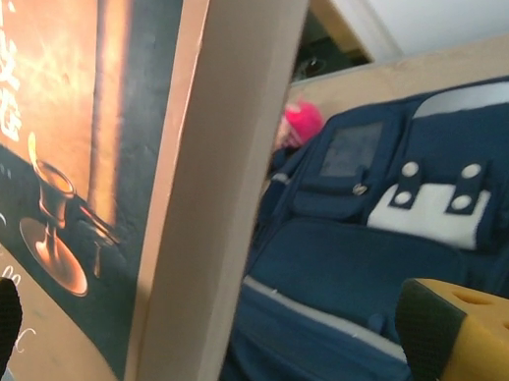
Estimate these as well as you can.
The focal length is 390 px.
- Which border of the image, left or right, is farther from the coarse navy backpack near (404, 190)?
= left
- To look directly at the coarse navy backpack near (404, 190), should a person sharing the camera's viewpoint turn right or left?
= right
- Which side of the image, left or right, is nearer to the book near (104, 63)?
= left
